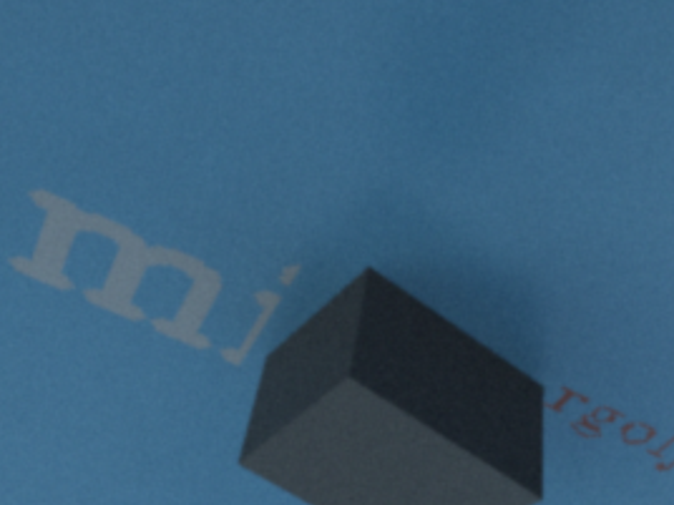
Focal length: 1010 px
(1) Which one is closer up, point 33,257 or the block at 396,423?
[A] the block at 396,423 [B] point 33,257
Solution: A
(2) Camera-to-point 350,16 range?
[A] 0.065 m [B] 0.120 m [C] 0.036 m
Solution: B
(3) Find the distance between point 272,207 and the camera.
[A] 0.086 m [B] 0.226 m [C] 0.140 m
Solution: C
(4) Checking: how far is point 106,46 from my camera right now?
[A] 0.233 m [B] 0.038 m [C] 0.127 m [D] 0.070 m
Solution: C
(5) Any idea how far the block at 396,423 is from point 381,48?
[A] 0.047 m [B] 0.030 m
Solution: A
(6) At what distance from the camera does point 438,23 appear?
[A] 0.119 m [B] 0.078 m
Solution: A
(7) Quick one: depth of point 381,48?
[A] 0.034 m [B] 0.122 m [C] 0.080 m [D] 0.052 m
Solution: B
(8) Measure how far point 272,207 and point 438,23 are from each other.
[A] 0.018 m [B] 0.067 m [C] 0.128 m [D] 0.035 m
Solution: D
